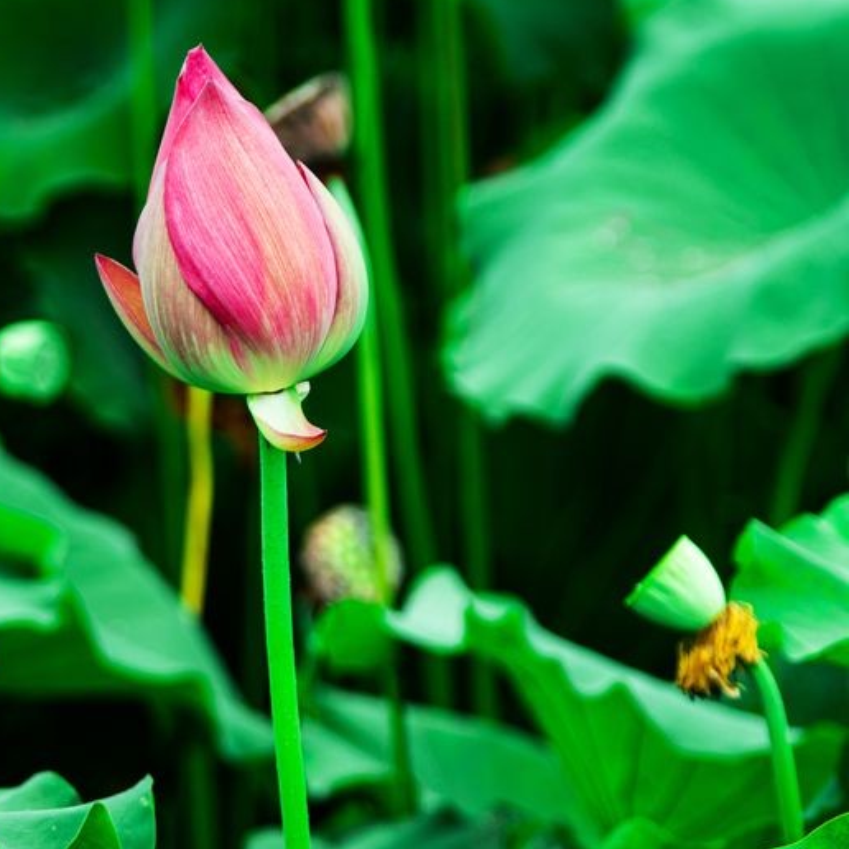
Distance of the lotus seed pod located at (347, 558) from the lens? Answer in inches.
57.5 inches or so.
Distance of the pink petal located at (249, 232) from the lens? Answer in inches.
37.1 inches or so.
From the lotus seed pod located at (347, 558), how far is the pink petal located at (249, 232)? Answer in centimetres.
The distance is about 53.8 centimetres.
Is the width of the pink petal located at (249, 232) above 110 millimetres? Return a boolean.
false
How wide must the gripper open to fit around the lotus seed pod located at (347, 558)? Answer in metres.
About 0.053 metres, judging by the image.
